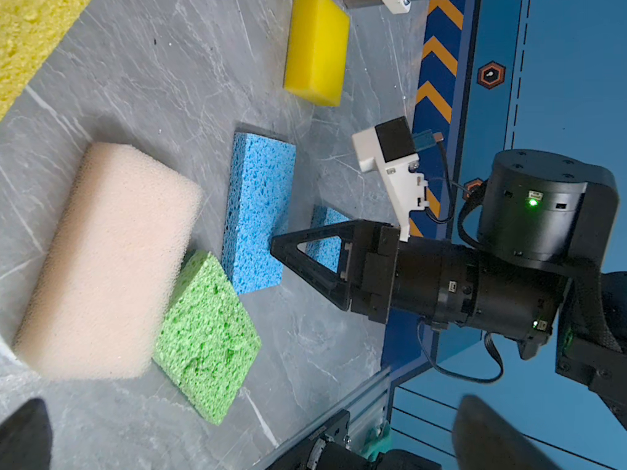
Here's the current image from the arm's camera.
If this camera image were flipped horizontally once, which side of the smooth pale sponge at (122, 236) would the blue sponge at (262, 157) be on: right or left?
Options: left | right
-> left
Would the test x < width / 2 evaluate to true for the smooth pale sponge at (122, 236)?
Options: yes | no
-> yes
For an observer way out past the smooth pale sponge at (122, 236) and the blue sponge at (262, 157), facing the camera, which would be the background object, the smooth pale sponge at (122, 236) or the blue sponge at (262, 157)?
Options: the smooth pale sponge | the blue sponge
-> the smooth pale sponge
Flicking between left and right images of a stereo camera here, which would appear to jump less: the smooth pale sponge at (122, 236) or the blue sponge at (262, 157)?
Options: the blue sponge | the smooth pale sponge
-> the blue sponge
